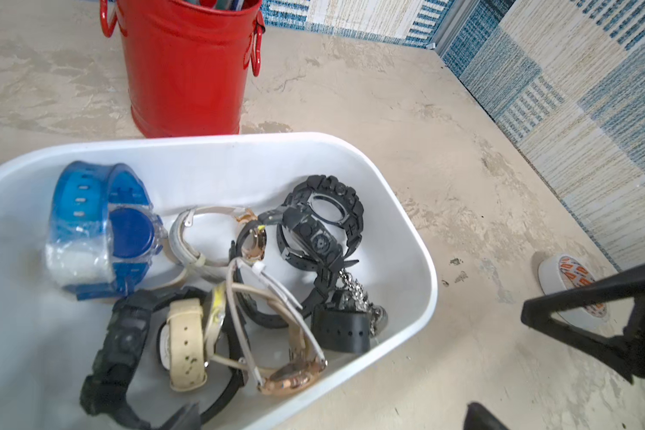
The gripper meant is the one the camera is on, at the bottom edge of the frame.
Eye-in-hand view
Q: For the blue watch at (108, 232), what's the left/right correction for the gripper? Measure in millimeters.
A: Should be 97 millimeters to the left.
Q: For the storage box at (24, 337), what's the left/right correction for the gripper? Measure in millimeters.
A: Should be 143 millimeters to the left.
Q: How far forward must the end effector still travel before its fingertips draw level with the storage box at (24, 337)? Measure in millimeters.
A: Estimated 40 millimeters.
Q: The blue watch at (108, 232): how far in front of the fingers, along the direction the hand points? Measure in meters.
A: 0.052 meters forward.
